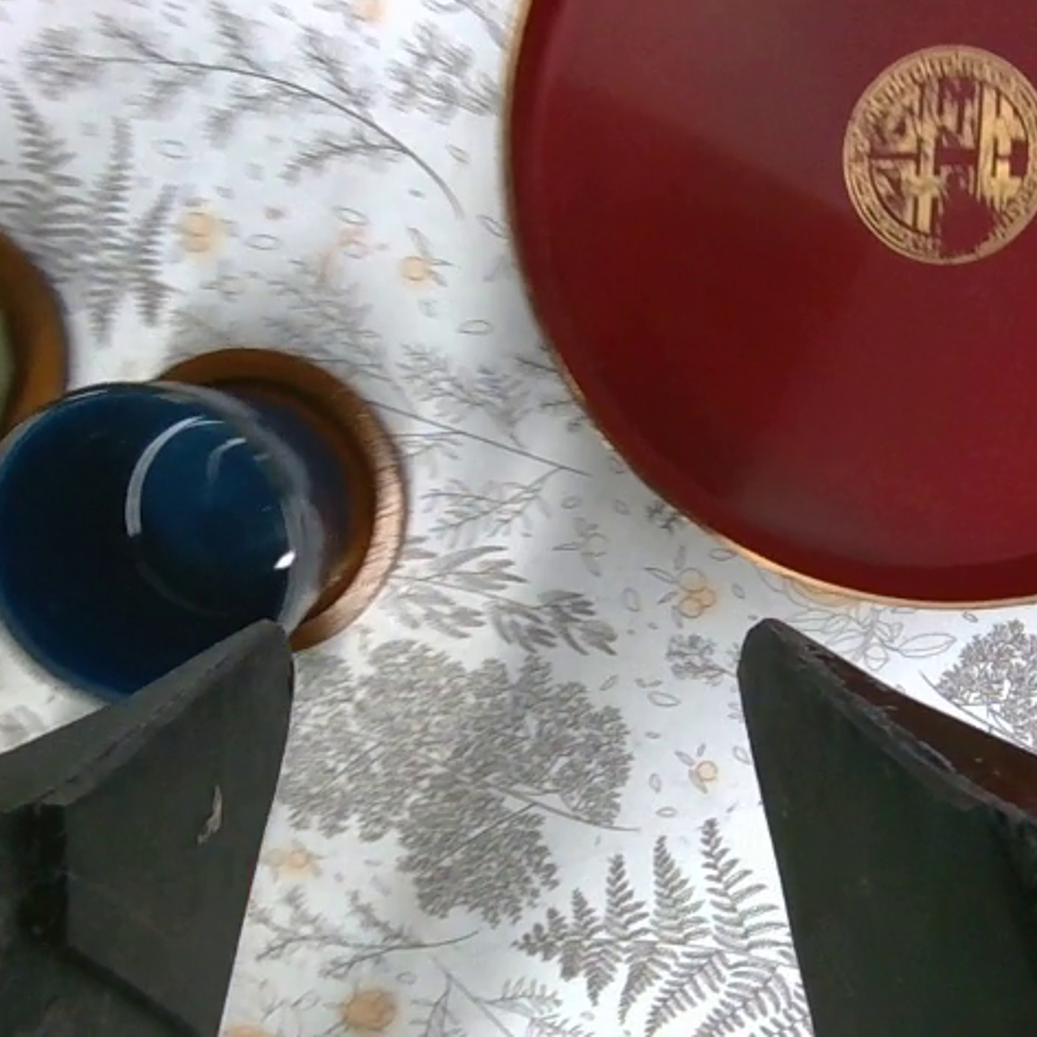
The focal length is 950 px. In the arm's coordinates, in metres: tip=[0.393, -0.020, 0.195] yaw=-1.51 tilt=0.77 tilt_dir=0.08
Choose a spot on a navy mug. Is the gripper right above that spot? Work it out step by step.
Navy mug: at (165, 505)
Spot straight below the gripper: (533, 514)
Offset right in the image ≈ -0.130 m
Offset up in the image ≈ 0.005 m
Image right, in the arm's axes = (cos(yaw), sin(yaw)) = (cos(-1.51), sin(-1.51)) = (0.061, -0.998)
Image up, in the arm's axes = (-sin(yaw), cos(yaw)) = (0.998, 0.061)
Move = offset right * image right + offset up * image up = -0.130 * (0.061, -0.998) + 0.005 * (0.998, 0.061) = (-0.003, 0.130) m
Goal = tip + move = (0.393, -0.020) + (-0.003, 0.130) = (0.390, 0.110) m
Length of the move = sqrt((-0.003)^2 + 0.130^2) = 0.130 m
Lined up (within 0.02 m)? 0.130 >= 0.02, so no
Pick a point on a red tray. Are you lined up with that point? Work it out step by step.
Red tray: at (978, 246)
Spot straight below the gripper: (533, 514)
Offset right in the image ≈ 0.153 m
Offset up in the image ≈ 0.092 m
Image right, in the arm's axes = (cos(yaw), sin(yaw)) = (cos(-1.51), sin(-1.51)) = (0.061, -0.998)
Image up, in the arm's axes = (-sin(yaw), cos(yaw)) = (0.998, 0.061)
Move = offset right * image right + offset up * image up = 0.153 * (0.061, -0.998) + 0.092 * (0.998, 0.061) = (0.101, -0.147) m
Goal = tip + move = (0.393, -0.020) + (0.101, -0.147) = (0.494, -0.167) m
Length of the move = sqrt(0.101^2 + (-0.147)^2) = 0.178 m
Lined up (within 0.02 m)? 0.178 >= 0.02, so no
